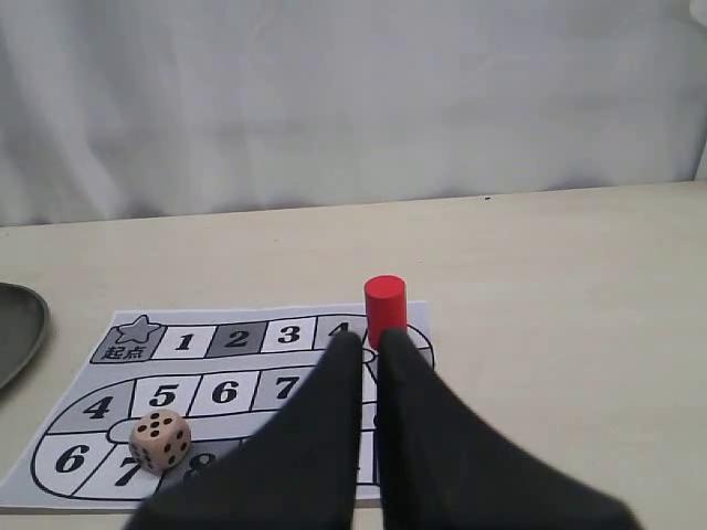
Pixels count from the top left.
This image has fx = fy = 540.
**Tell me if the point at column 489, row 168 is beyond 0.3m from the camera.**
yes

